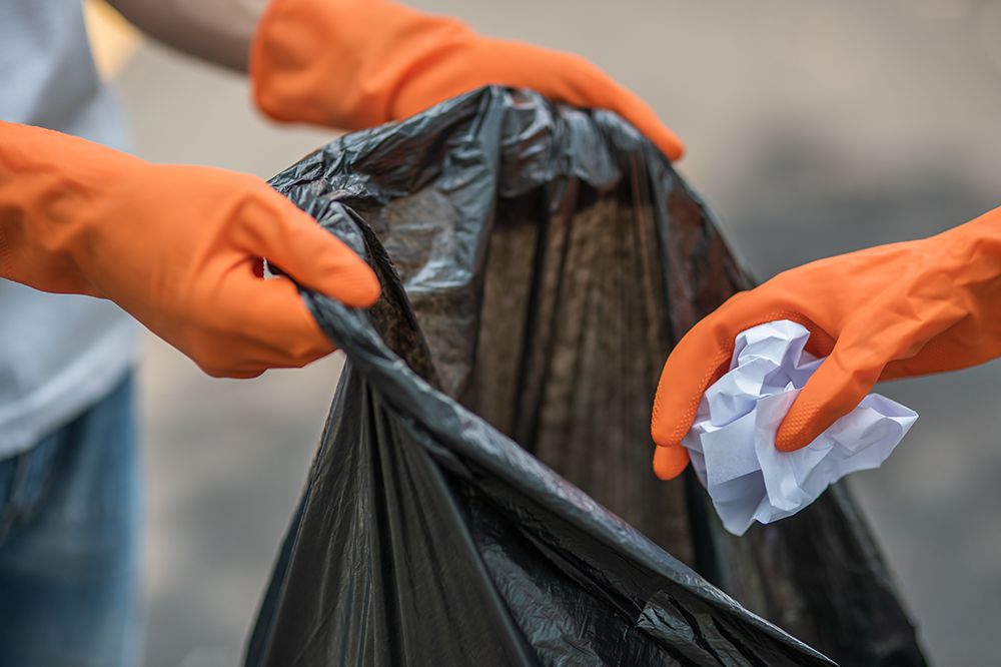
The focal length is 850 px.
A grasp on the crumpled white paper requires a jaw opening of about 8.6 cm.
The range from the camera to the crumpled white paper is 38.2 cm.
